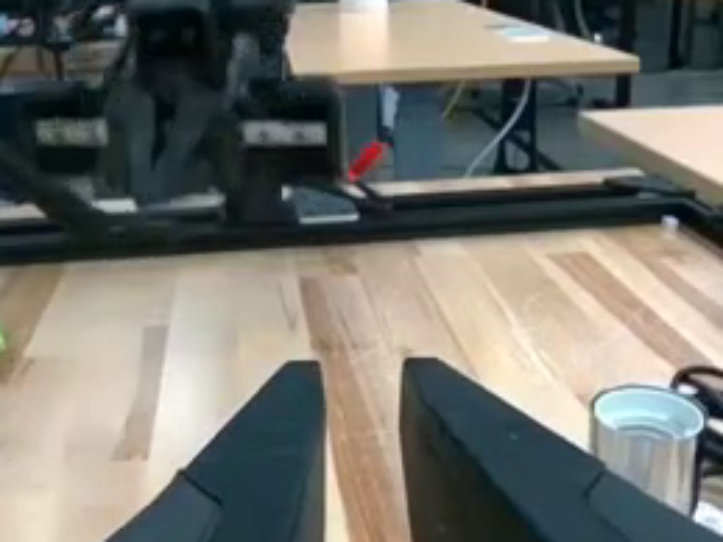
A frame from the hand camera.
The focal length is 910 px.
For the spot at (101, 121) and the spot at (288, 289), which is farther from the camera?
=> The spot at (288, 289).
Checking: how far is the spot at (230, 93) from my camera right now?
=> 19.7 inches.
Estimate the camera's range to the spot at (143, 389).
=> 20.5 inches.
